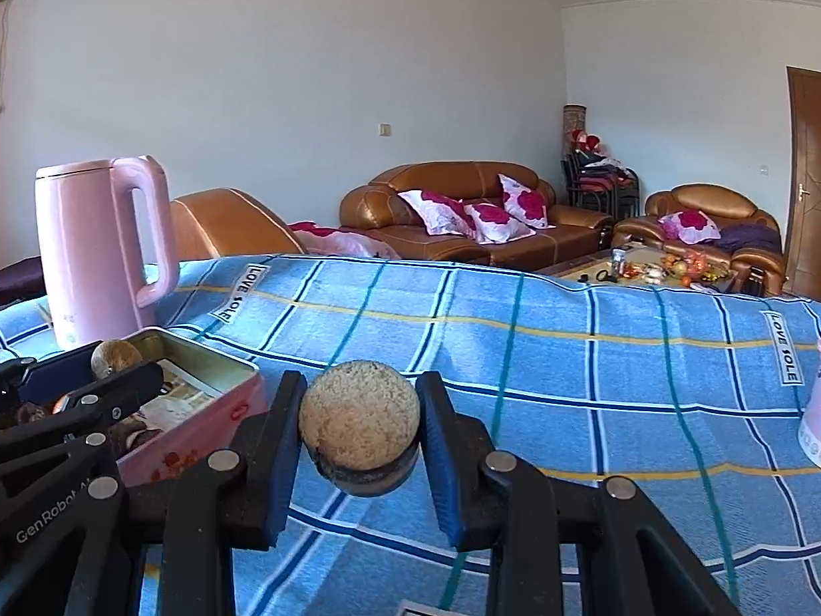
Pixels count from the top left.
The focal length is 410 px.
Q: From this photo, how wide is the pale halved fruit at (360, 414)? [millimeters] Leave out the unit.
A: 30
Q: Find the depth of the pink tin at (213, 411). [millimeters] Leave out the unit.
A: 235
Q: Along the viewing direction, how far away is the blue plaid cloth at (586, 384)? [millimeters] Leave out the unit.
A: 292
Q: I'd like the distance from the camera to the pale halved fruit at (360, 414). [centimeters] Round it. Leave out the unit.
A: 10
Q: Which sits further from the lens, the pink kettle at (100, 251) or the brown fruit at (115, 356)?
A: pink kettle
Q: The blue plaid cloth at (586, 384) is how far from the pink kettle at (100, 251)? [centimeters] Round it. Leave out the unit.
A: 50
